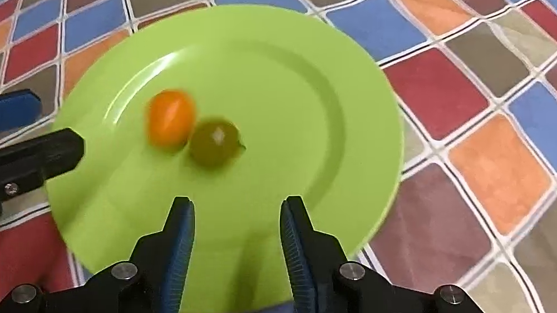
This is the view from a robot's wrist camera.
depth from camera for the green plate Answer: Seen from the camera, the green plate lies at a depth of 21.7 centimetres.
gripper aperture needed for the green tomato? Answer: Side to side, the width of the green tomato is about 3.1 centimetres.
how far is it the green plate at (321,87) to the green tomato at (214,143) Answer: The green plate and the green tomato sit about 8.2 centimetres from each other.
